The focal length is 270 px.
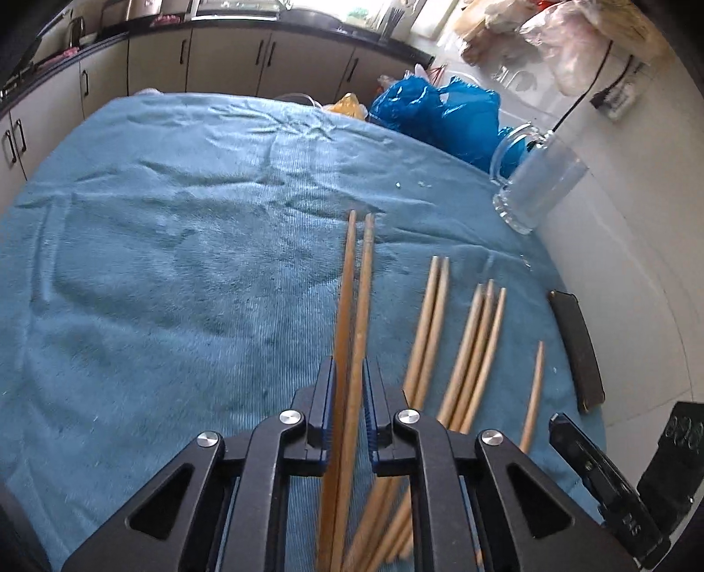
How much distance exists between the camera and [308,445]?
0.07 metres

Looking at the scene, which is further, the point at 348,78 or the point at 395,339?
the point at 348,78

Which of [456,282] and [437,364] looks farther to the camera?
[456,282]

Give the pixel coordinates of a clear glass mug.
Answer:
(537, 185)

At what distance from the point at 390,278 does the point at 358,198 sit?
0.08 metres

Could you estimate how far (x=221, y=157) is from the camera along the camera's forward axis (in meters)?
0.20

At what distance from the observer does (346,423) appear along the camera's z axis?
0.13 metres

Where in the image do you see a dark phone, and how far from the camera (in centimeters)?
(577, 352), 23.7 centimeters

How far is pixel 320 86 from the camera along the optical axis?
954 mm

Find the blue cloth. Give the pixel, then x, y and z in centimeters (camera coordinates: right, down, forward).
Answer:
(176, 264), at (-10.4, -1.8, 13.8)

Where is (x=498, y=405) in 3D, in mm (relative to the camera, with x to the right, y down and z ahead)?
(112, 84, 168)

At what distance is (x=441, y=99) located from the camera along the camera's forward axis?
474 millimetres

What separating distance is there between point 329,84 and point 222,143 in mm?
1094

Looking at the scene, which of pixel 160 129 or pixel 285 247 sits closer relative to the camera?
pixel 285 247

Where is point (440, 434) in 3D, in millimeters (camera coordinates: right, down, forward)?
(28, 43, 71)

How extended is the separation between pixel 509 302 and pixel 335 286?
0.18 m

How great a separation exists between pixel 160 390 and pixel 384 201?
225mm

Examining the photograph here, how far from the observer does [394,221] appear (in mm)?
226

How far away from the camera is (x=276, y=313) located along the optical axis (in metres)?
0.15

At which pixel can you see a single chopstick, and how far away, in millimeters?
(535, 387), 188 millimeters

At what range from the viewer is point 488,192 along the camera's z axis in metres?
0.36
